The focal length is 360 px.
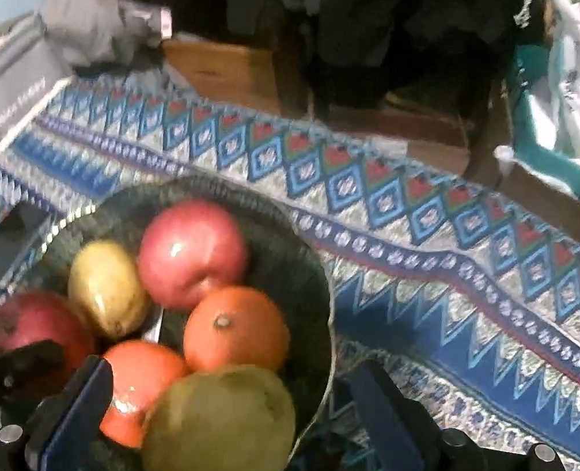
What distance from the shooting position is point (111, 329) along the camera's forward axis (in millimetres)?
201

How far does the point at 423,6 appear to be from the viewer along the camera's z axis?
429 mm

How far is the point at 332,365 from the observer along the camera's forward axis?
0.166m

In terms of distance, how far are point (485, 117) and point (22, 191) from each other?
71.6 cm

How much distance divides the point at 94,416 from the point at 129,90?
1.330 feet

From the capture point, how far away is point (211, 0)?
2.433 ft

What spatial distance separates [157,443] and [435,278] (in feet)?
0.598

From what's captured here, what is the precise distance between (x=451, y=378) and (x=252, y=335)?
12.3 cm

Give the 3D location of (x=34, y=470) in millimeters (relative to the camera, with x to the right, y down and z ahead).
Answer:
(-54, 51, 50)

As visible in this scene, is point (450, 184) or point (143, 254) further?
point (450, 184)

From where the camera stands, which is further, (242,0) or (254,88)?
(254,88)

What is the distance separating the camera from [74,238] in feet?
0.830

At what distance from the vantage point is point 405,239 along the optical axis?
0.827 feet

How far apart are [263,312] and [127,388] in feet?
0.281

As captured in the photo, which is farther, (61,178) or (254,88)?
(254,88)

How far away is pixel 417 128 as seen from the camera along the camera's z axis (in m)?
0.640

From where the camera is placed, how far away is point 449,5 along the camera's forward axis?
40.2cm

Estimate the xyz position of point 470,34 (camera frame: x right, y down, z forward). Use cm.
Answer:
(27.3, -29.2, 40.9)

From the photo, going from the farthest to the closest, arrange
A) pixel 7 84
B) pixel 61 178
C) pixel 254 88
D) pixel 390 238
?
pixel 254 88, pixel 7 84, pixel 61 178, pixel 390 238

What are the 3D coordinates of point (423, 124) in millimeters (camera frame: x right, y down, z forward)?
(267, -220, 643)

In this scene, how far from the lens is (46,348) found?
0.133 m

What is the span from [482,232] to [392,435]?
0.613 ft

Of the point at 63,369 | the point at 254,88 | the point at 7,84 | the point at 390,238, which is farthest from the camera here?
the point at 254,88
